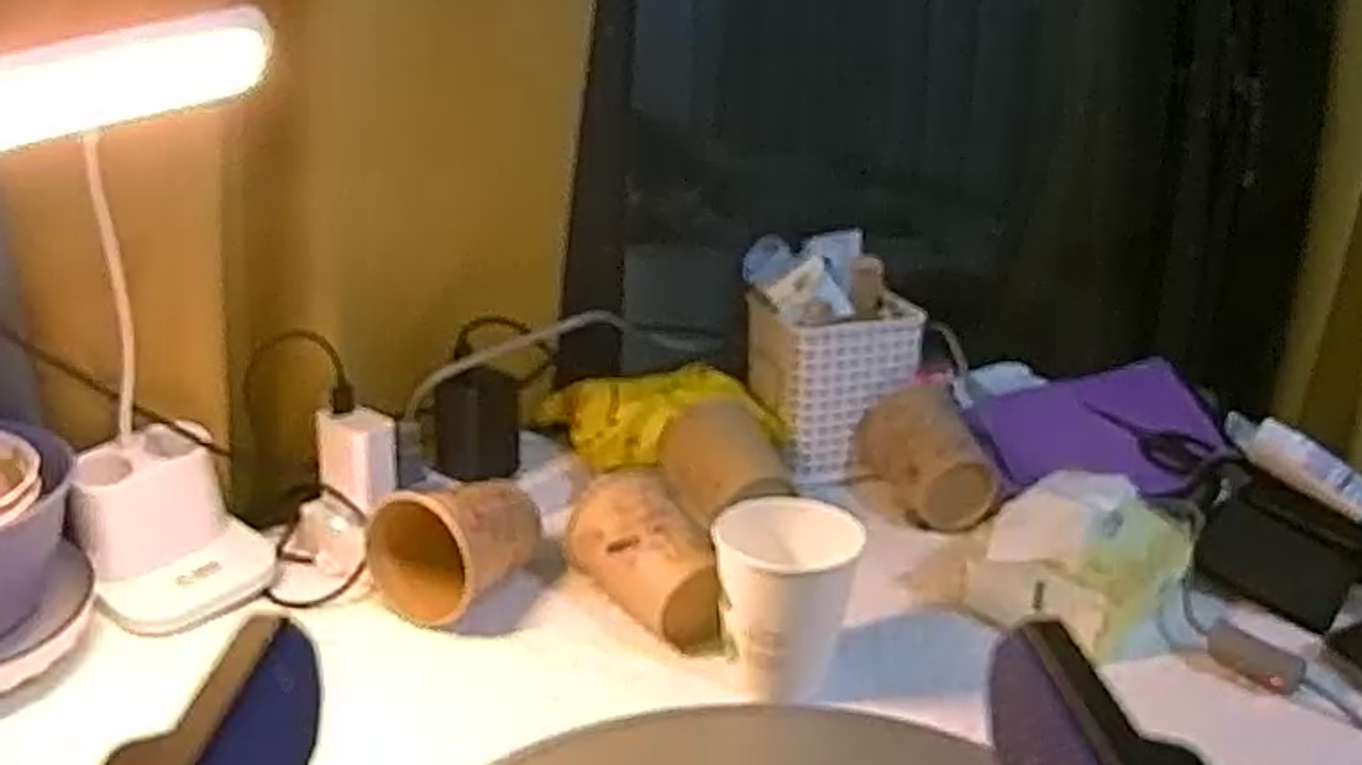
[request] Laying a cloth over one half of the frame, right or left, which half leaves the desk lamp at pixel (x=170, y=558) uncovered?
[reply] Right.
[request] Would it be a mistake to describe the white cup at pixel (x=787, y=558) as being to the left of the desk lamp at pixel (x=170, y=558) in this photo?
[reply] Yes.
